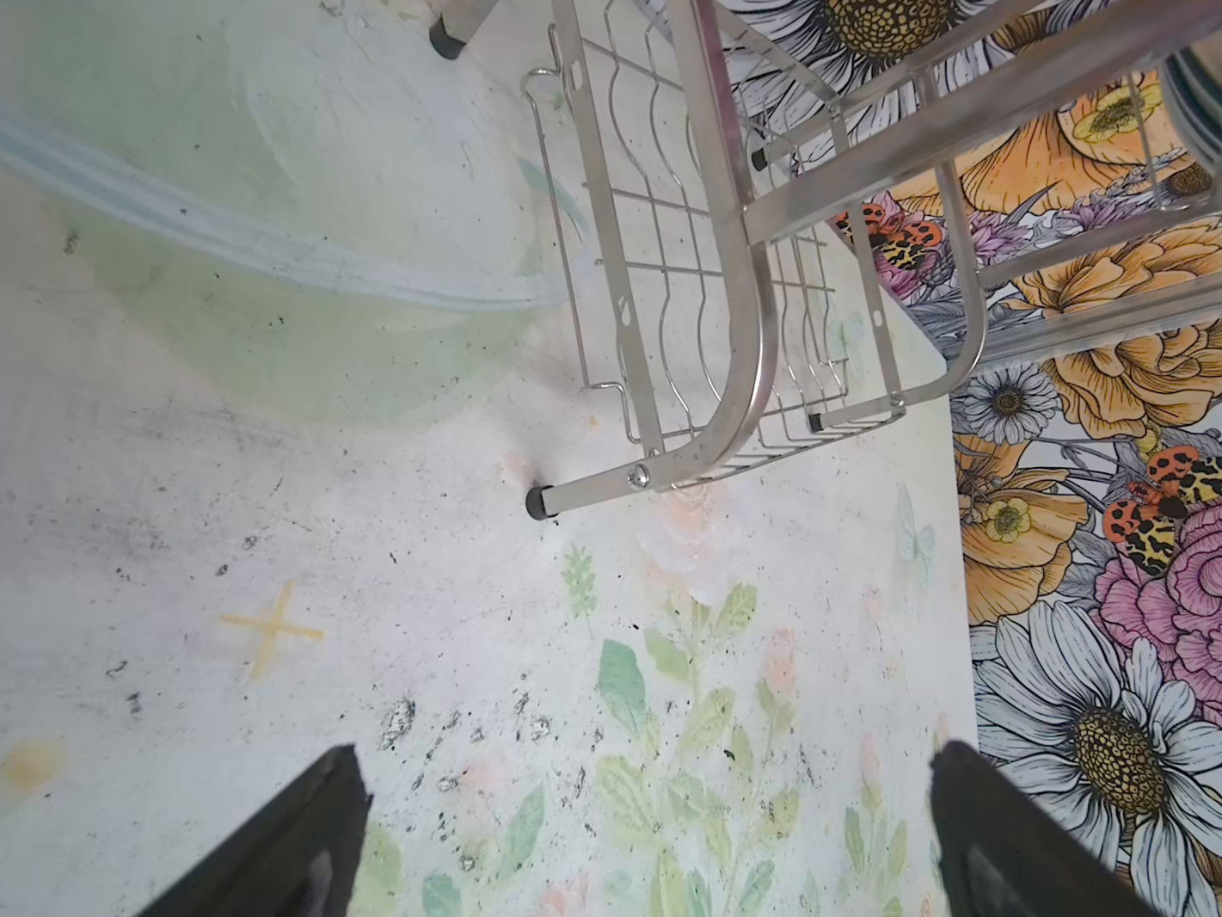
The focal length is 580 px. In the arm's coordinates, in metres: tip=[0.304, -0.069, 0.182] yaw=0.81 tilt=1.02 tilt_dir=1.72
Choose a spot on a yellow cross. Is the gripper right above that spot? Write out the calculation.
Yellow cross: at (273, 625)
Going straight down, the gripper lands at: (310, 701)
Offset right in the picture ≈ -0.015 m
Offset up in the picture ≈ 0.024 m
Picture right, in the arm's axes = (cos(yaw), sin(yaw)) = (cos(0.81), sin(0.81)) = (0.689, 0.724)
Picture up, in the arm's axes = (-sin(yaw), cos(yaw)) = (-0.724, 0.689)
Move = offset right · picture right + offset up · picture up = -0.015 · (0.689, 0.724) + 0.024 · (-0.724, 0.689) = (-0.028, 0.006) m
New position = tip + move = (0.304, -0.069) + (-0.028, 0.006) = (0.276, -0.063) m
Length of the move = √((-0.028)² + 0.006²) = 0.029 m
Lined up (within 0.02 m)? 0.029 ≥ 0.02, so no
